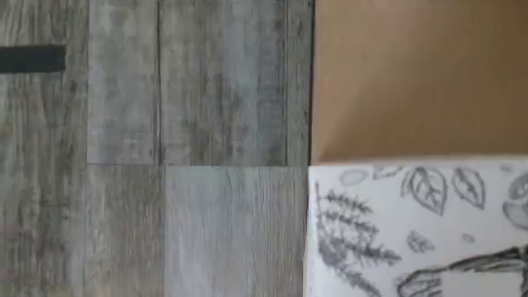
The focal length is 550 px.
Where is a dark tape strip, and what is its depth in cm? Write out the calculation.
Pixel: (21, 58)
Endpoints: (32, 46), (33, 72)
Apparent size = √((33 − 32)² + (72 − 46)²) = 26 px
True size ≈ 1.8 cm
Distance from the camera = focal length × true size ÷ apparent size = 550 × 1.8 ÷ 26 = 38.1 cm
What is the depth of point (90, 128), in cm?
37.2
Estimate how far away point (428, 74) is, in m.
0.29
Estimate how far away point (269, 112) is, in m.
0.37
